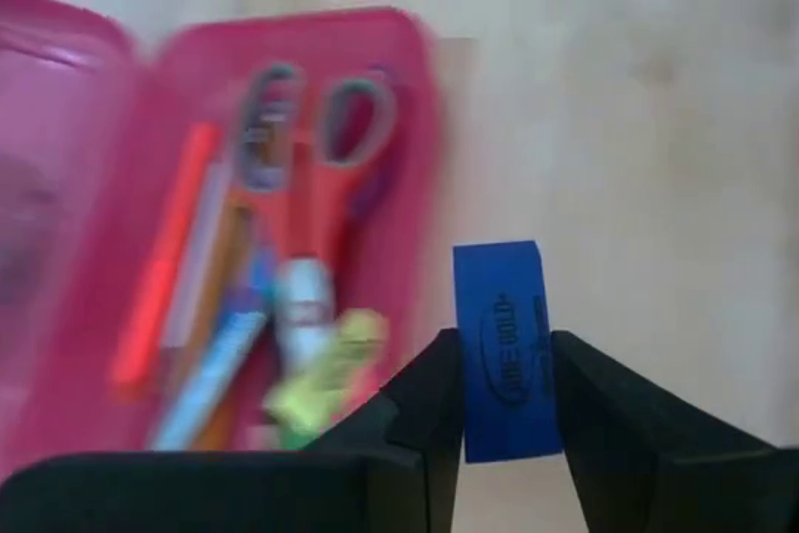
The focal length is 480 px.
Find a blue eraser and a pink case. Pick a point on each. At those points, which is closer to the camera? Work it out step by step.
Blue eraser: pixel (512, 431), depth ~ 9.4 cm
Pink case: pixel (92, 111), depth ~ 22.4 cm
Depths: 9.4 < 22.4
Closer to the camera: blue eraser
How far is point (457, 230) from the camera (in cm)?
20.6
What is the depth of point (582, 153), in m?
0.205
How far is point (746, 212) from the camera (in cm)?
18.4
